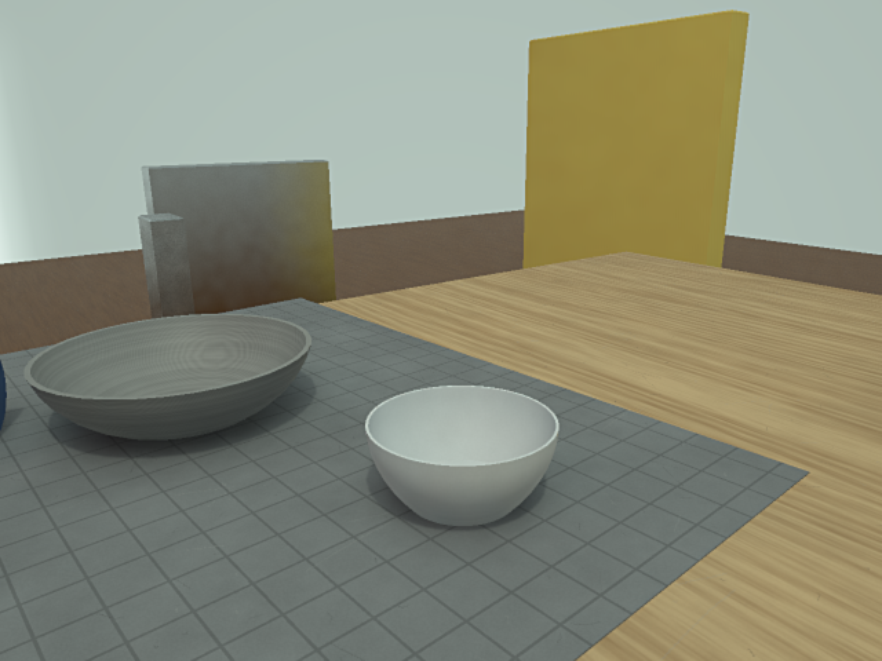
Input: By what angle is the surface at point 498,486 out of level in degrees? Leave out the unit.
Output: 74
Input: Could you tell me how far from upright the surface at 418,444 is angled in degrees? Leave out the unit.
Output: 31
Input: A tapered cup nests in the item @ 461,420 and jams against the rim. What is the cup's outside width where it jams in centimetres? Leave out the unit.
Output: 8
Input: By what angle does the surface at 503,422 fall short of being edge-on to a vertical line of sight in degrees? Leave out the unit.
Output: 20
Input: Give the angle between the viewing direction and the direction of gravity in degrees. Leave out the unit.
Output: 73
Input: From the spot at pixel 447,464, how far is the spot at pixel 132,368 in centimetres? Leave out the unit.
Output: 26
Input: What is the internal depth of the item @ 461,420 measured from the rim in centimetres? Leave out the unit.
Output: 3
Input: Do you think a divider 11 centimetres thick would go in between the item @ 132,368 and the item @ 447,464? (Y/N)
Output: N
